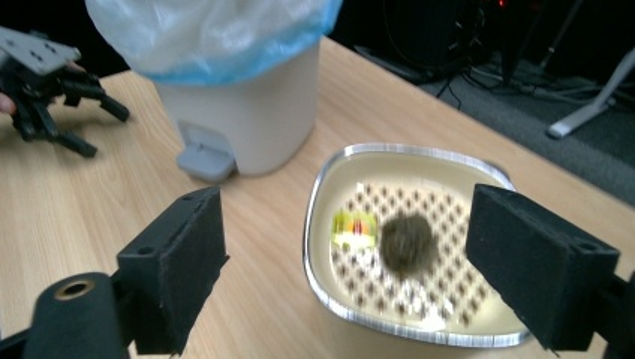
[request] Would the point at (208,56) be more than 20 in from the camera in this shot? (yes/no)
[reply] No.
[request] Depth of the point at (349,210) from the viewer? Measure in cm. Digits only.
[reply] 24.8
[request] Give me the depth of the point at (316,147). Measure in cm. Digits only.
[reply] 44.8
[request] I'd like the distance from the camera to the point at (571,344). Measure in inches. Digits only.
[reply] 2.5
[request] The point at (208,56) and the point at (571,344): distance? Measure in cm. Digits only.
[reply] 28.6
